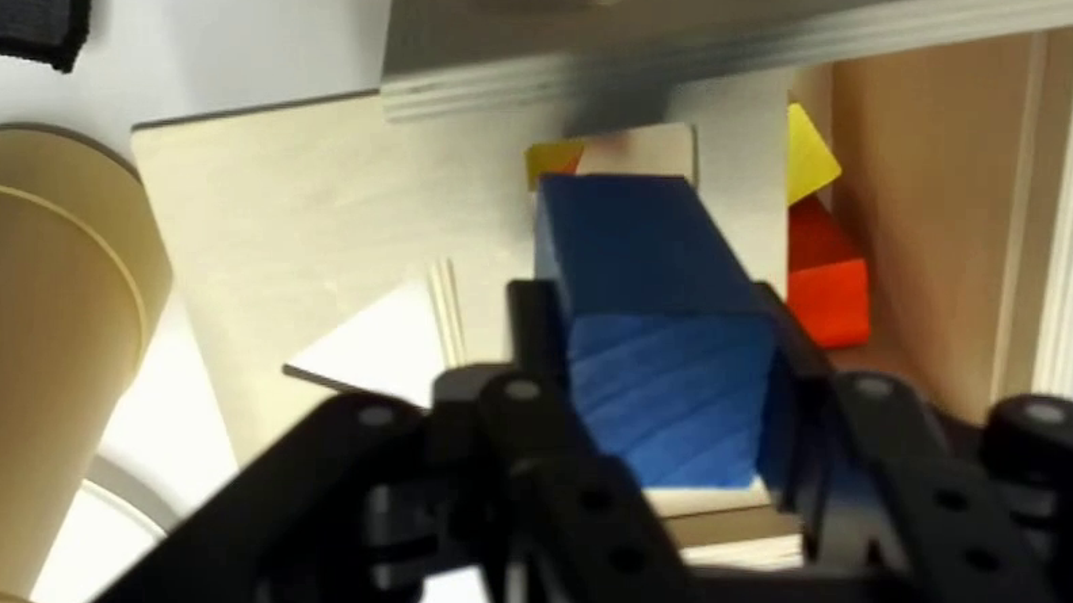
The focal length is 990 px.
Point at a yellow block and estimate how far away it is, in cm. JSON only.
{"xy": [816, 167], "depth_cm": 29.7}
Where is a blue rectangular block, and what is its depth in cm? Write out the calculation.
Pixel: (671, 343)
Edge pixels: (565, 331), (772, 331)
Apparent size = 772 - 565 = 207 px
True size ~ 3.0 cm
Distance from the camera = focal length * true size / apparent size = 990 * 3.0 / 207 = 14.3 cm
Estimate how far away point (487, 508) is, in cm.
12.0
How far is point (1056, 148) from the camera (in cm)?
19.9
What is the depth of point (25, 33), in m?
0.317
